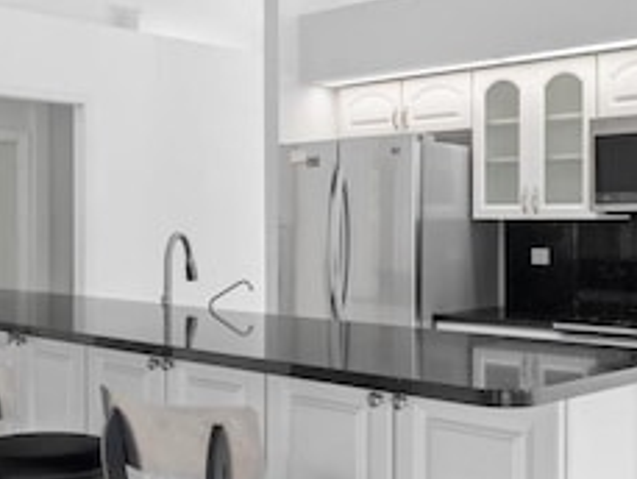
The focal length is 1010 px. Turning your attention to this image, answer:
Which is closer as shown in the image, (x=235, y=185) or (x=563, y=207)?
(x=563, y=207)

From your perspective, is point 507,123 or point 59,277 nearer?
point 507,123

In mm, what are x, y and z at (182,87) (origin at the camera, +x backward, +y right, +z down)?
(-6870, -933, -1033)

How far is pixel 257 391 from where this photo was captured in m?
2.42

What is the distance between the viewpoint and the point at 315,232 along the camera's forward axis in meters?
5.33

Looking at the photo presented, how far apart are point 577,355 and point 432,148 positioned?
287cm

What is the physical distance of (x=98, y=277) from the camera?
6.34 meters

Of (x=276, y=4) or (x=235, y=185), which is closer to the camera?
(x=276, y=4)

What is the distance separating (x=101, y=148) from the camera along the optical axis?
6.38m

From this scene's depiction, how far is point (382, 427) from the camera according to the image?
7.06ft

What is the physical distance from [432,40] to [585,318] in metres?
1.55

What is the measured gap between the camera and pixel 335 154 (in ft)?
17.2

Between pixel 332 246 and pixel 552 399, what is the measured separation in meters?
3.49

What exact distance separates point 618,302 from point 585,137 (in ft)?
2.78

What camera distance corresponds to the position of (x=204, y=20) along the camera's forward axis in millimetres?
7329

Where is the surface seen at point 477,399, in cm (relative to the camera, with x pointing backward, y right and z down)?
(-175, 27, 27)

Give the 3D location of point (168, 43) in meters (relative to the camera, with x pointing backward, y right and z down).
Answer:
(-6.77, -1.01, -1.32)

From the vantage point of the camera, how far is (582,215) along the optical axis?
15.8 feet

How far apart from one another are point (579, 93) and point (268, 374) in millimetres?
2957

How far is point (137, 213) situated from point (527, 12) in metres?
3.00

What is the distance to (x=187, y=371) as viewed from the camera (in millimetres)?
2603
